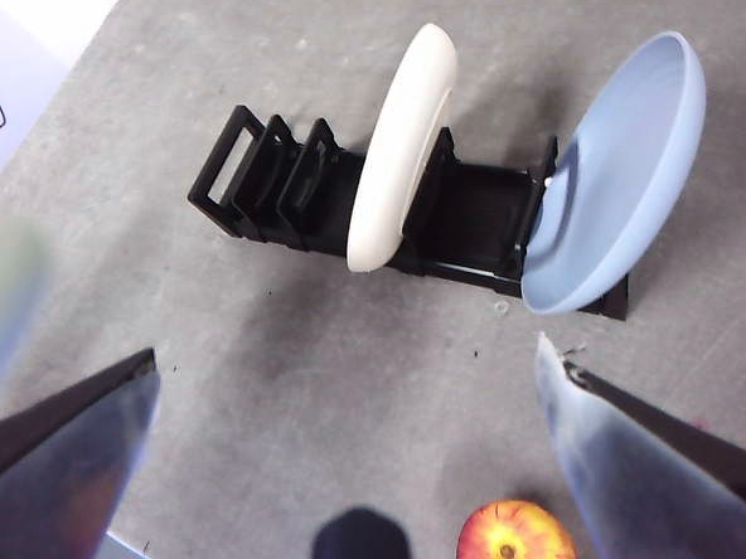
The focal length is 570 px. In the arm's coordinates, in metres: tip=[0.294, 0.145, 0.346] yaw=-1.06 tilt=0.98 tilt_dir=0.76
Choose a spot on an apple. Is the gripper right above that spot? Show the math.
Apple: at (516, 533)
Spot straight below the gripper: (501, 522)
Gap right in the picture ≈ 0.007 m
Gap up in the picture ≈ -0.005 m
Picture right, in the arm's axes = (cos(yaw), sin(yaw)) = (cos(-1.06), sin(-1.06)) = (0.489, -0.872)
Picture up, in the arm's axes = (-sin(yaw), cos(yaw)) = (0.872, 0.489)
Move = gap right × picture right + gap up × picture up = 0.007 × (0.489, -0.872) + (-0.005) × (0.872, 0.489) = (-0.001, -0.009) m
Goal = tip + move = (0.294, 0.145) + (-0.001, -0.009) = (0.293, 0.136) m
Distance to move = √((-0.001)² + (-0.009)²) = 0.009 m
Lined up (within 0.02 m)? 0.009 < 0.02, so yes
